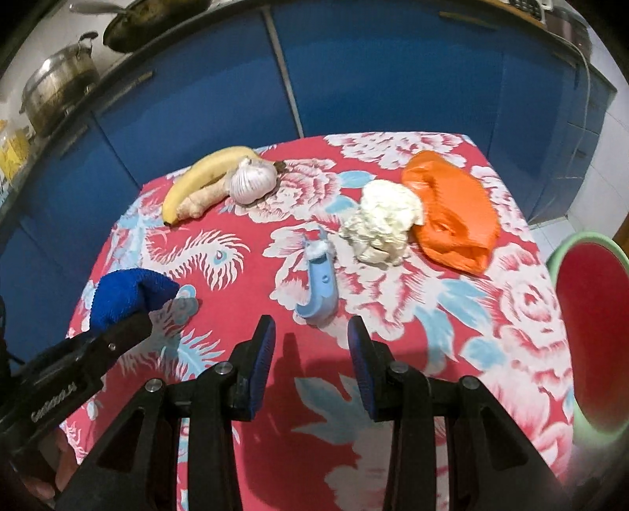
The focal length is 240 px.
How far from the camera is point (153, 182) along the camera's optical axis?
37.1cm

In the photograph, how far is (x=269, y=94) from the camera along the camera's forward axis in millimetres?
341

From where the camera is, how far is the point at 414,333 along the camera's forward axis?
13.7 centimetres

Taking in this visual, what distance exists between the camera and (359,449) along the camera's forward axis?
0.103m

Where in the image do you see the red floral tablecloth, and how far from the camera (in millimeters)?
(491, 315), 128 millimeters

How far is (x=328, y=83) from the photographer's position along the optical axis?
13.15 inches

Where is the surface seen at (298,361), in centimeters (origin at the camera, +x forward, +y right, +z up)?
(14.2, -0.9, -6.3)

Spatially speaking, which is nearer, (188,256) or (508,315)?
(508,315)

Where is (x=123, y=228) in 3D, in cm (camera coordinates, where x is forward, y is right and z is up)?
(30.2, -30.8, 5.2)

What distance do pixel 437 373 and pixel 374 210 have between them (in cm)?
10.8

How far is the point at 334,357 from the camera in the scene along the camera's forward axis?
13.9 cm

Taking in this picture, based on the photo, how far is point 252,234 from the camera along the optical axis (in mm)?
217

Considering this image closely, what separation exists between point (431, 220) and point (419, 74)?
366 mm

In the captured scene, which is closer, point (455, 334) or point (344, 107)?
point (455, 334)

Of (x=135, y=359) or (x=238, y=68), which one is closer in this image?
(x=135, y=359)

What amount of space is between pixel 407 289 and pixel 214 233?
188 millimetres

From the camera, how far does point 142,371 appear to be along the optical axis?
0.154 meters

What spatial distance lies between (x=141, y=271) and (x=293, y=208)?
0.479ft
